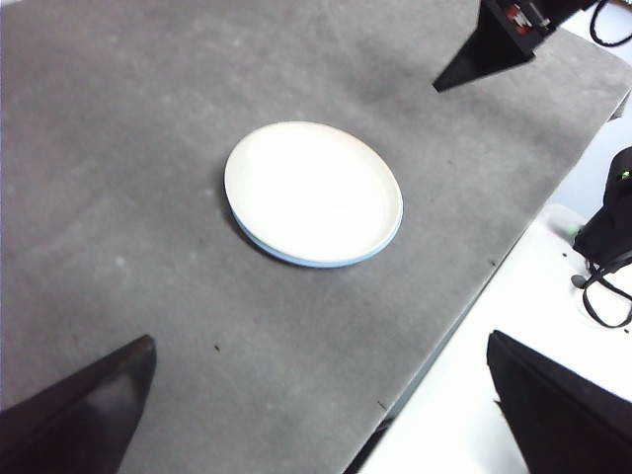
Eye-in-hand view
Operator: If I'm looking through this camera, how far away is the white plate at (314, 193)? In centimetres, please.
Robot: 52.8
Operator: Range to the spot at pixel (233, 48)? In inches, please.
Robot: 27.0
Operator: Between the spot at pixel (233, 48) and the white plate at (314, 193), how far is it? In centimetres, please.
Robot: 30.9
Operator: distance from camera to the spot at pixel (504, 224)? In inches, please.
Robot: 22.0
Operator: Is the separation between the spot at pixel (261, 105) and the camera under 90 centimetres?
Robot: Yes.
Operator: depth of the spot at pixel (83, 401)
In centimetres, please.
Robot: 9.1
